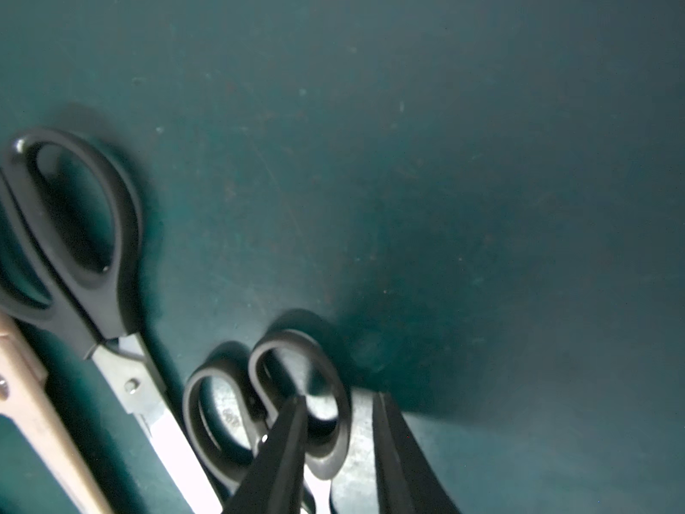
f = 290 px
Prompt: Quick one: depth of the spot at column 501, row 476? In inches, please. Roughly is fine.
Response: 4 in or so.

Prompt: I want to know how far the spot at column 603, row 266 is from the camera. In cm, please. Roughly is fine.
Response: Depth: 9 cm.

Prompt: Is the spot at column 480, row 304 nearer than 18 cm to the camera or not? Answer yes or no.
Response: Yes.

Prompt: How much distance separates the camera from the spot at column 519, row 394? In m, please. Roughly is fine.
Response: It's about 0.10 m away.

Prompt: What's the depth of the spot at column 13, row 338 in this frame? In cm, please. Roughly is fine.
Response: Looks like 11 cm.

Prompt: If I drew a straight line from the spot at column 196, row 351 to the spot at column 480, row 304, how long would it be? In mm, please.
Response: About 104 mm apart.

